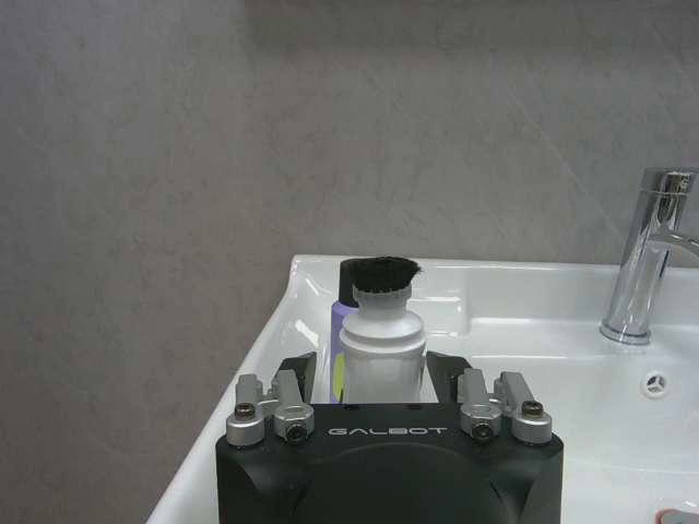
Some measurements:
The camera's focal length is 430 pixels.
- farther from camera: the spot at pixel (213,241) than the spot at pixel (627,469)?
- Yes.
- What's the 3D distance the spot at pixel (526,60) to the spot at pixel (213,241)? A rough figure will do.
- The straight-line distance between the spot at pixel (526,60) and the spot at pixel (213,241) is 439 mm.
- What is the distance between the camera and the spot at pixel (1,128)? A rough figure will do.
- The distance between the lens and the spot at pixel (1,128) is 532 mm.
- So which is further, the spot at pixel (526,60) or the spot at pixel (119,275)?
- In this photo, of the spot at pixel (526,60) and the spot at pixel (119,275), the more distant one is the spot at pixel (119,275).
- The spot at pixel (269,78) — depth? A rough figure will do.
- From the lens, the spot at pixel (269,78) is about 507 mm away.
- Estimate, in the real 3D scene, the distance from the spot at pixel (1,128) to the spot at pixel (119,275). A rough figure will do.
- The Euclidean distance from the spot at pixel (1,128) to the spot at pixel (119,275) measures 227 mm.
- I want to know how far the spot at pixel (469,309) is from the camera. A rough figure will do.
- In this image, the depth of the spot at pixel (469,309) is roughly 530 mm.
